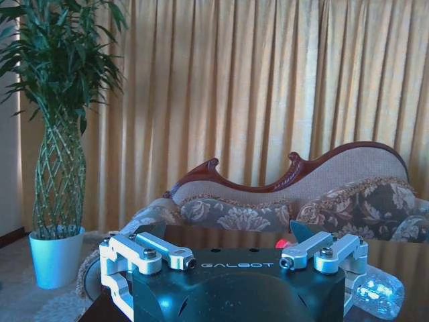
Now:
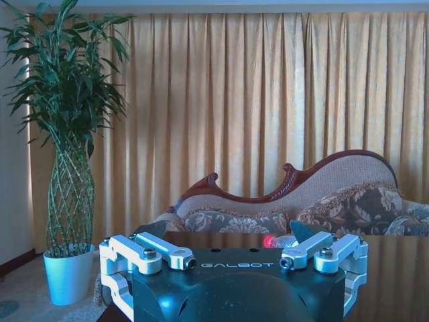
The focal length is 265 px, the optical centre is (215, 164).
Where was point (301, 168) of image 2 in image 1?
[307, 158]
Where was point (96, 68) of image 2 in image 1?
[91, 36]
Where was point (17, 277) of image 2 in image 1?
[3, 256]
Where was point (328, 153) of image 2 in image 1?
[336, 144]
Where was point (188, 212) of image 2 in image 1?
[184, 198]
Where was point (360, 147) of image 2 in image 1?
[370, 140]
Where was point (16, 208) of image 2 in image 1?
[4, 185]
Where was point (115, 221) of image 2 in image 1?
[109, 203]
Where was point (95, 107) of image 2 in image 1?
[89, 80]
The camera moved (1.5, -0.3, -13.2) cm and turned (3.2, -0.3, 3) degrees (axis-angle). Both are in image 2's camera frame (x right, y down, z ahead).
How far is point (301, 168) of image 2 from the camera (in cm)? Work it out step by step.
In image 1: (307, 158)
Lens distortion: small
With the camera's turn undone = (307, 158) rotated by (-3.2, 0.3, -3) degrees = (308, 168)
Shift in x = 308 - 301 = 7 px, too small to triangulate
Depth by eye ≈ 241.7 cm
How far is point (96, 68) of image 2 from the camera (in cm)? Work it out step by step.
In image 1: (91, 36)
Lens distortion: small
With the camera's turn undone = (91, 36) rotated by (-3.2, 0.3, -3) degrees = (90, 60)
Shift in y = 60 - 68 = -8 px, too small to triangulate
Depth by eye ≈ 196.3 cm
